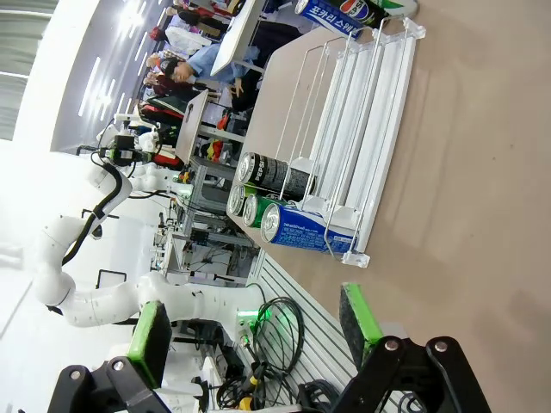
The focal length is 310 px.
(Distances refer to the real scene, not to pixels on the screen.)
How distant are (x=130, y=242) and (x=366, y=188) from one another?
9.979 ft

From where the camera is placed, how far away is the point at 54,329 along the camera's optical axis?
291.3 centimetres

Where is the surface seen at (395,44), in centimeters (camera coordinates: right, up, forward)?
(19.5, 28.0, 43.6)

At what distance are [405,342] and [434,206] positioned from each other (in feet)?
0.940

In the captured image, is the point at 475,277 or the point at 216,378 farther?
the point at 216,378

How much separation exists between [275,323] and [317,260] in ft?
1.423

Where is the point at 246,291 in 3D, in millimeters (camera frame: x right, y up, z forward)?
(-98, -249, 995)

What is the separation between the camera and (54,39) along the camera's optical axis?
3.060 m

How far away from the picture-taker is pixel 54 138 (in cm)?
359.7

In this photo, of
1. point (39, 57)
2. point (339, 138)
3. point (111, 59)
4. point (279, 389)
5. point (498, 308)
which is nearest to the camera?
point (498, 308)

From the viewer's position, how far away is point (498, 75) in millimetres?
273

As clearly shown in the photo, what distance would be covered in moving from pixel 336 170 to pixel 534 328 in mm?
394

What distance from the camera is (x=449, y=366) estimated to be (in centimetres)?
8.2

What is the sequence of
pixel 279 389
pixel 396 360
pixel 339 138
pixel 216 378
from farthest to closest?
pixel 216 378 → pixel 279 389 → pixel 339 138 → pixel 396 360

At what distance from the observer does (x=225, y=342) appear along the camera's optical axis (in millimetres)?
1161

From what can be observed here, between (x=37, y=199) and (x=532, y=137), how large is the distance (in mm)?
4932

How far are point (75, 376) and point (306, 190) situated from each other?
506mm

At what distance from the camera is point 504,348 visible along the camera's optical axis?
0.736 ft

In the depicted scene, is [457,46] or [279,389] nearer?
[457,46]

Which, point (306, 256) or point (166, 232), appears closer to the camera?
point (306, 256)

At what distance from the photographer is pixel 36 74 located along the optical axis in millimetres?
3079

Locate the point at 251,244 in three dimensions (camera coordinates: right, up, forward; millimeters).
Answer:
(-228, -272, 2829)

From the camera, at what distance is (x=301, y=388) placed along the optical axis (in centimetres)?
65.5
